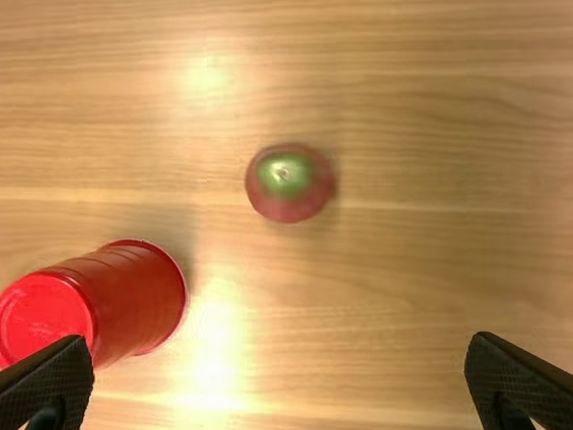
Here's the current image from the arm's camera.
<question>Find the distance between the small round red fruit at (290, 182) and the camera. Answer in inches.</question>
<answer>9.5 inches</answer>
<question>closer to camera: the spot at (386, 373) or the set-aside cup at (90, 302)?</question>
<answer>The set-aside cup at (90, 302)</answer>
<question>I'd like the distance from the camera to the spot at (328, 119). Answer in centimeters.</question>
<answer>31.9 centimeters</answer>
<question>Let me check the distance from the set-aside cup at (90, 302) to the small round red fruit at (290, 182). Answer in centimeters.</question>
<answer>13.1 centimeters</answer>
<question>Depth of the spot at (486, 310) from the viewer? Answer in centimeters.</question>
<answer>30.9 centimeters</answer>
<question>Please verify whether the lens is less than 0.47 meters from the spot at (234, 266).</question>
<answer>Yep</answer>
